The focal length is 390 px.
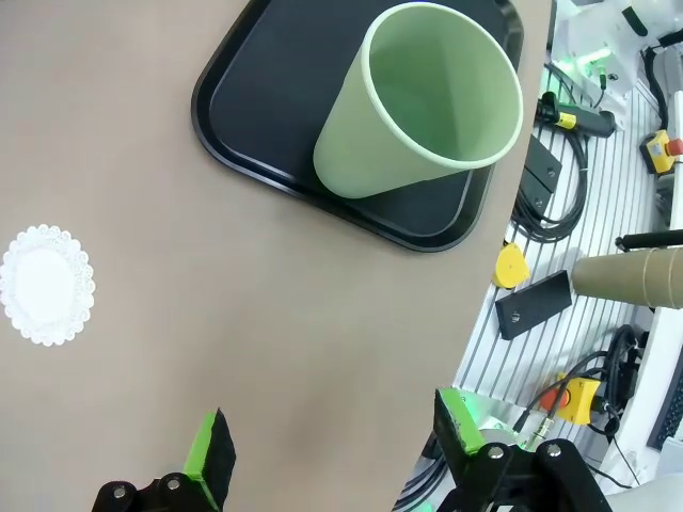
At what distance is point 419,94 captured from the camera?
0.244m

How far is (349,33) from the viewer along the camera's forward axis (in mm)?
298

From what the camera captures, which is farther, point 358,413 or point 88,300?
point 358,413

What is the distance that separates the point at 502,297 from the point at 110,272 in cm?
48.7

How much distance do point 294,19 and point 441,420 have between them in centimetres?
31.5

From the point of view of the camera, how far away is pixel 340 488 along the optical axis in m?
0.304

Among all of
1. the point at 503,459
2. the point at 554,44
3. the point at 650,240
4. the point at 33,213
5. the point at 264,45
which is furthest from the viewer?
the point at 554,44

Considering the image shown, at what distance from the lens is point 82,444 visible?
9.48 inches

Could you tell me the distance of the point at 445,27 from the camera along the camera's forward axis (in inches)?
6.73

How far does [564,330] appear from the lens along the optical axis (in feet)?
1.868

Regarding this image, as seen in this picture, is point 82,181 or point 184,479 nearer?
point 184,479

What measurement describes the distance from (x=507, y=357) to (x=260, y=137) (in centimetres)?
46.5

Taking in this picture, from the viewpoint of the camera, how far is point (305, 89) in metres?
0.288

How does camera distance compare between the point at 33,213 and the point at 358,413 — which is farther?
the point at 358,413

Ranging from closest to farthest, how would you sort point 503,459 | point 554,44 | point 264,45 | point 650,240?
point 503,459 < point 264,45 < point 650,240 < point 554,44

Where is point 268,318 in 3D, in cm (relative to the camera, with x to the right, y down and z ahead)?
(-5.0, 4.0, 28.6)

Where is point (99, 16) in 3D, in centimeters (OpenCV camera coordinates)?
(-20.0, -21.2, 23.8)

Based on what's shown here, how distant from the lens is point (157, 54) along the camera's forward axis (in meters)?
0.256

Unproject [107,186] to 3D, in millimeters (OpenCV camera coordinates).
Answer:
(-168, -58, 249)

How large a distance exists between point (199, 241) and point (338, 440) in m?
0.196

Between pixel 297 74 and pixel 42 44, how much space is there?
9.14 inches

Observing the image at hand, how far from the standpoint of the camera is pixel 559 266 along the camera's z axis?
564 millimetres

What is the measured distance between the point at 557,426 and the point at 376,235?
53.3cm
